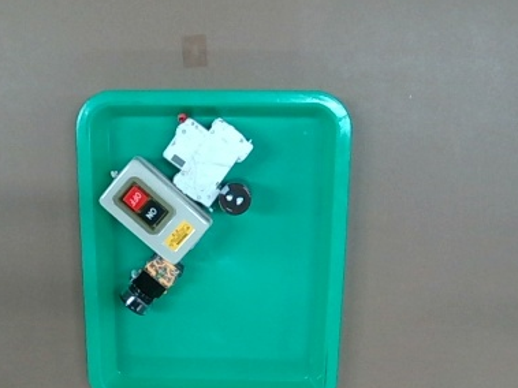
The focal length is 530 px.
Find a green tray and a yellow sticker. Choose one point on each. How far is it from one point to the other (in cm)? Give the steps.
Green tray: pixel (219, 361), depth ≈ 58.5 cm
Yellow sticker: pixel (176, 234), depth ≈ 50.3 cm
Gap across the image ≈ 14.5 cm
Depth gap = 58.5 − 50.3 = 8.2 cm
Straight-line distance = √(gap across the image² + depth gap²) = √(14.5² + 8.2²) = 16.7 cm
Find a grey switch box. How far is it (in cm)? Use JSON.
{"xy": [155, 209], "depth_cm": 49.8}
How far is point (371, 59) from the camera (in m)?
0.508
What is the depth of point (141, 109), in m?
0.515
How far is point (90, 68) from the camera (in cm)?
52.4
